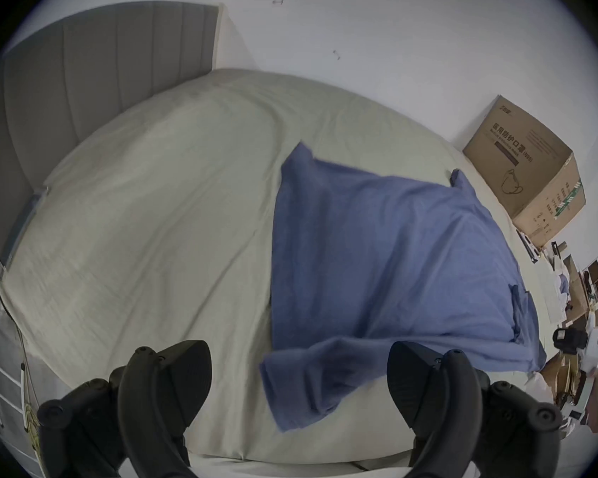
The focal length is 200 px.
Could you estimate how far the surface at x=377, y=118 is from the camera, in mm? 593 mm
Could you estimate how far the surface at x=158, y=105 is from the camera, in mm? 365 mm
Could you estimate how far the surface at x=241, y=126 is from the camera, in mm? 330 mm
